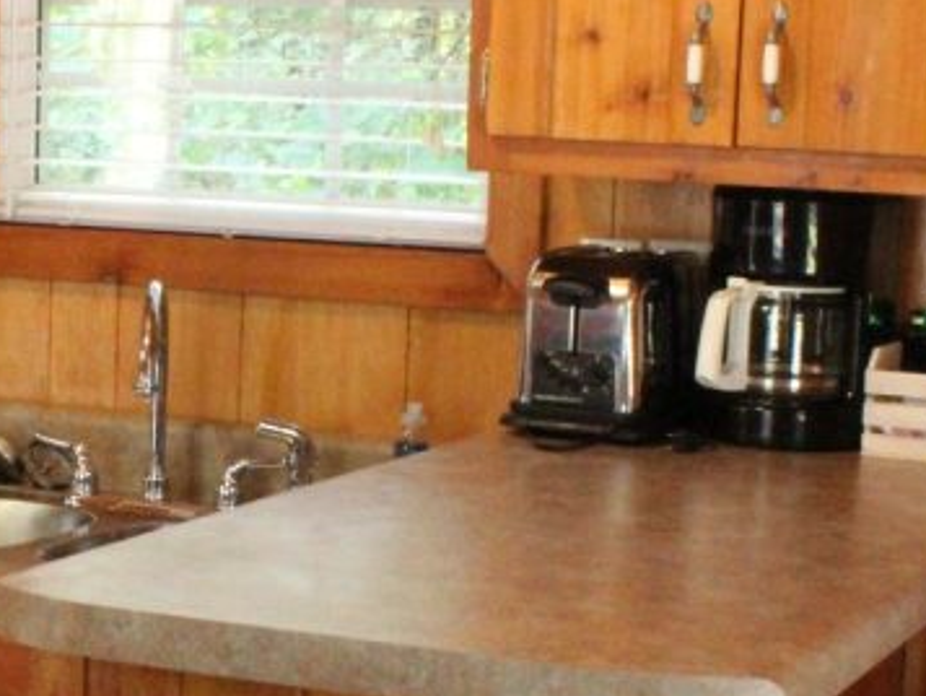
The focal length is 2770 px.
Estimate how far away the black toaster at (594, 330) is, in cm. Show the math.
Endpoints: (519, 342), (696, 342)
Actual size ≈ 20.0 cm
Apparent size = 696 − 519 = 177 px
Depth = focal length × actual size / apparent size = 2770 × 20.0 / 177 = 313.0 cm
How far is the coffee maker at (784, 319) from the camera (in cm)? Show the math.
Endpoints: (797, 192), (774, 449)
Actual size ≈ 28.6 cm
Apparent size = √((797 − 774)² + (449 − 192)²) = 258 px
Depth = focal length × actual size / apparent size = 2770 × 28.6 / 258 = 307.1 cm
